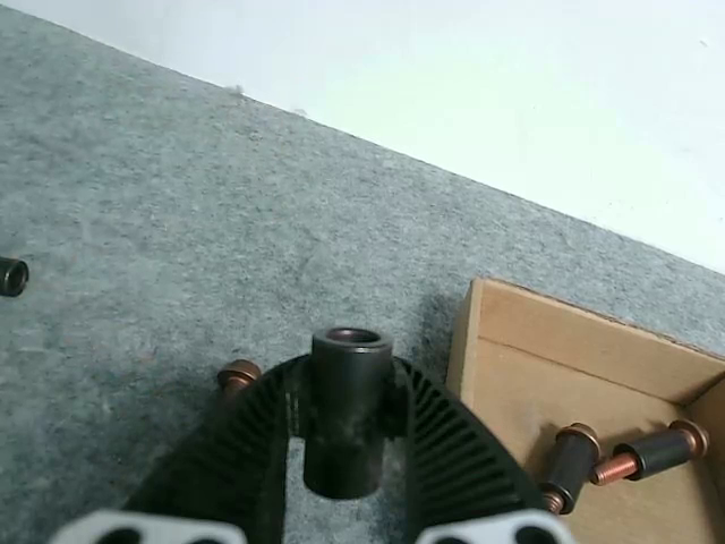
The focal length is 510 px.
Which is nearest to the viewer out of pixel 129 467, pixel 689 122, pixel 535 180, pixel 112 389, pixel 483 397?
pixel 129 467

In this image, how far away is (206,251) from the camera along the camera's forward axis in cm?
30.0

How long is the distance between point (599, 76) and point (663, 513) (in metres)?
0.302

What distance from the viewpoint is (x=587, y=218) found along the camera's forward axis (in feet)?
1.471

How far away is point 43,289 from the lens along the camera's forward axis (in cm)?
25.0

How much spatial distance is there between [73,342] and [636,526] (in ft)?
0.874

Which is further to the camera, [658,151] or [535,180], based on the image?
[535,180]

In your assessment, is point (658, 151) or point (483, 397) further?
point (658, 151)

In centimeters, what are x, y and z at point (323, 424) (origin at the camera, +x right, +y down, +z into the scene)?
(-1.2, 3.4, 11.6)

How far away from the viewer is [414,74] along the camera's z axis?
42.1cm

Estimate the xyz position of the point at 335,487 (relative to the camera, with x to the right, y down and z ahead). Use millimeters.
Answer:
(-9, 49, 116)

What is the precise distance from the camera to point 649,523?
0.232 meters

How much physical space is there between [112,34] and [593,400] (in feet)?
1.649

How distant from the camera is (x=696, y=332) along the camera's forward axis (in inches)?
14.14

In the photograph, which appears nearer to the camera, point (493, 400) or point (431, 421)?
point (431, 421)

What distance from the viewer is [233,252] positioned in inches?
12.00

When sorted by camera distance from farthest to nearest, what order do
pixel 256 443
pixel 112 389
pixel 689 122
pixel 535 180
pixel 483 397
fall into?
pixel 535 180 → pixel 689 122 → pixel 483 397 → pixel 112 389 → pixel 256 443

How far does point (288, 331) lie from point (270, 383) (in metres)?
0.157

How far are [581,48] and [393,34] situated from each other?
14.3 cm

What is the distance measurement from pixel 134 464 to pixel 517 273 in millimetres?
263

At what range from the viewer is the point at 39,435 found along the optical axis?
0.197 m

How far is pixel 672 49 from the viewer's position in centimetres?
36.4

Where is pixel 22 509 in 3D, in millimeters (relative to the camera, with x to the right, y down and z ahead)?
(-124, 82, 176)
